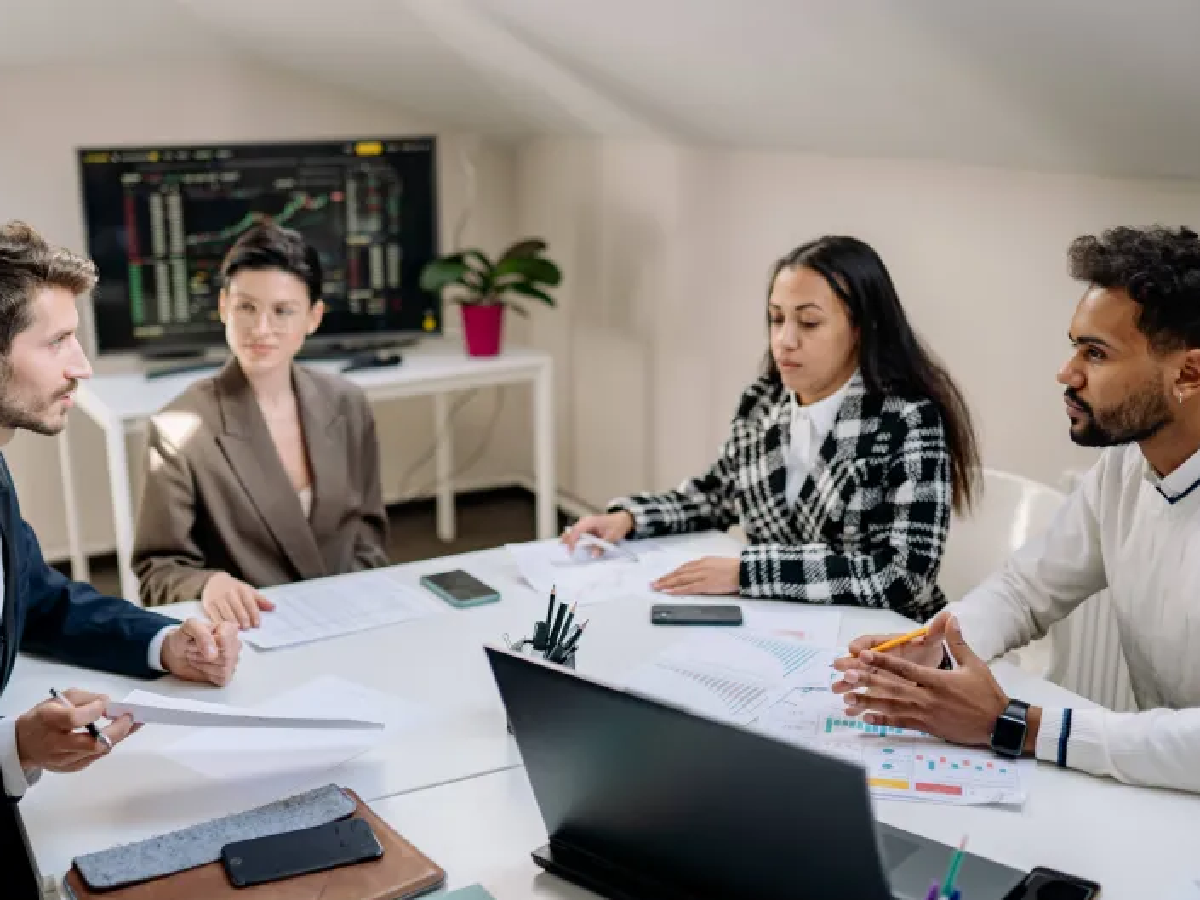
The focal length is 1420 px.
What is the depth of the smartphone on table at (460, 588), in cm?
219.7
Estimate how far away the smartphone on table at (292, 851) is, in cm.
142.6
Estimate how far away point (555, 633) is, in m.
1.77
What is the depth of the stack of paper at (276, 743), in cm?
169.3
